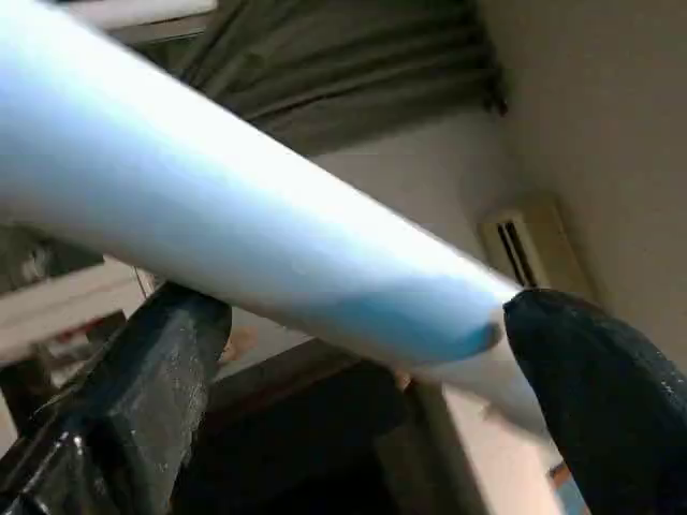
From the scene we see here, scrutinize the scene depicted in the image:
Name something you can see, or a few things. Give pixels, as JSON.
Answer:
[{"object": "air conditioner", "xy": [521, 250]}, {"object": "white table leg", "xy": [248, 230]}]

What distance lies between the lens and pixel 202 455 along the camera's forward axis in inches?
45.18

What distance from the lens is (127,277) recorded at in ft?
3.786
